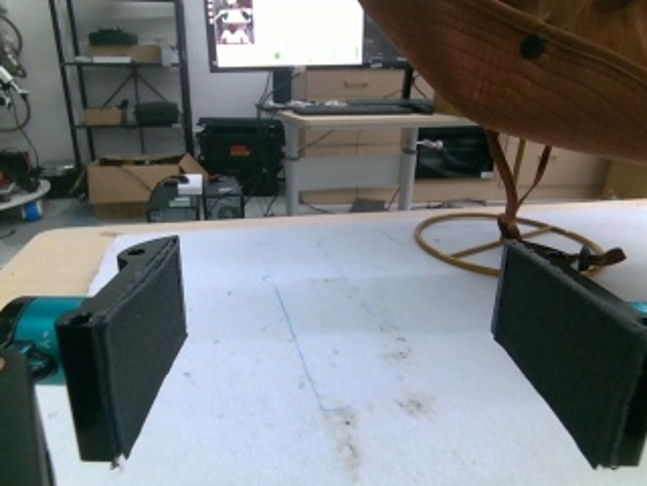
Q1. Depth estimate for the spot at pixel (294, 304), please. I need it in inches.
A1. 11.8

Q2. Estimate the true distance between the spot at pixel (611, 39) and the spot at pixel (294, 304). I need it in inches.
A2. 9.9

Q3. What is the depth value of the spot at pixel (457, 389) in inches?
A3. 8.8

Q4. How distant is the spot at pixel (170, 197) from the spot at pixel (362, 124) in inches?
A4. 28.5

